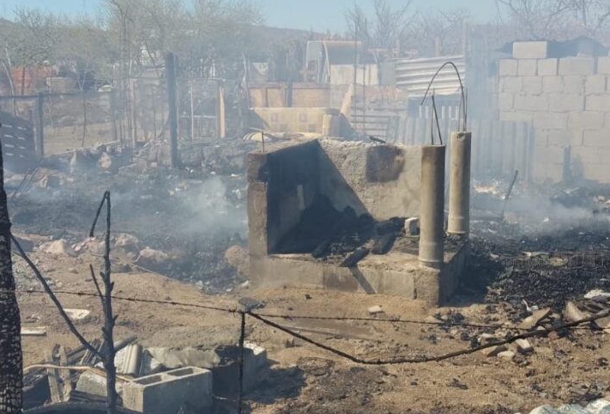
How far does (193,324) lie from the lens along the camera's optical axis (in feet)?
31.8

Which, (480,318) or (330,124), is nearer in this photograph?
(480,318)

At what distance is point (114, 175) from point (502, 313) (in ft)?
45.2

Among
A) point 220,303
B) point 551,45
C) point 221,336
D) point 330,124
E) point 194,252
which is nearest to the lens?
point 221,336

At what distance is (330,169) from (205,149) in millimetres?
9915

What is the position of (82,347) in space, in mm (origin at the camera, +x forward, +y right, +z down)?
(8543, -2799, 1770)

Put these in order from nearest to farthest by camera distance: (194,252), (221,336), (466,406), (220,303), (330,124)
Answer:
(466,406) → (221,336) → (220,303) → (194,252) → (330,124)

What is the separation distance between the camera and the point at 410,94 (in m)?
27.5

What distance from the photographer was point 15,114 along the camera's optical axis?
23.6 m

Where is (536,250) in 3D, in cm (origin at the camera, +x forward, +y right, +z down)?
(1227, 428, 80)

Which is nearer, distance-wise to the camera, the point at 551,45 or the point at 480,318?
the point at 480,318

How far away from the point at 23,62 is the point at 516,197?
86.6ft

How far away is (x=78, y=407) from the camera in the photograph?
6.17 meters

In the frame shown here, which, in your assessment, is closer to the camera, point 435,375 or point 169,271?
point 435,375

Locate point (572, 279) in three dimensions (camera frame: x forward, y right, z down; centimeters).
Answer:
(1055, 426, 115)

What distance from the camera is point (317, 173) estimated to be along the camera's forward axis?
12911 millimetres

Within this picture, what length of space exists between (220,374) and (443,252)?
4123mm

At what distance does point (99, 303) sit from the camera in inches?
426

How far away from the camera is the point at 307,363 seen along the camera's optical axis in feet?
26.9

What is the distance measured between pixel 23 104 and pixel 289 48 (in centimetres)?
1578

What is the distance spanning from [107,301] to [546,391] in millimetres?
4802

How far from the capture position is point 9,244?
15.2 feet

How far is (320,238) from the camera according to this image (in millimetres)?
11987
